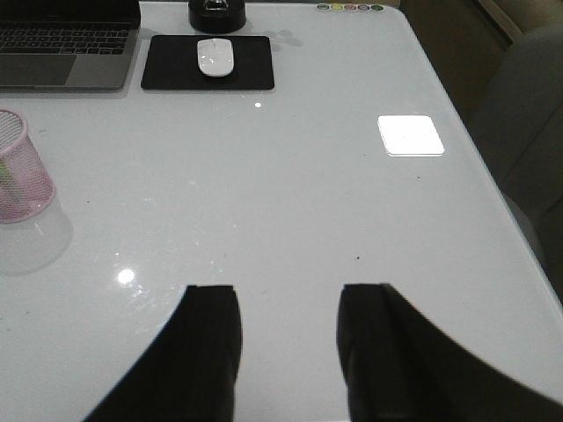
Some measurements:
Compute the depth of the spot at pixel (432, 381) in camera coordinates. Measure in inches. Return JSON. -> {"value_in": 2.9}
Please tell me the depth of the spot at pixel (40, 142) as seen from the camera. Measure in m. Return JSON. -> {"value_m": 0.585}
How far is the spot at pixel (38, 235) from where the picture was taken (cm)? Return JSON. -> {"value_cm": 48.7}
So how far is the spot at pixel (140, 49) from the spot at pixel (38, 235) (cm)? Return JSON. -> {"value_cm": 39.5}
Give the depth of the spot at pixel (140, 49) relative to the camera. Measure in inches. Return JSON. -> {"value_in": 29.4}
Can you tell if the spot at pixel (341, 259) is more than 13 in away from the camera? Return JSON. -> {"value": true}
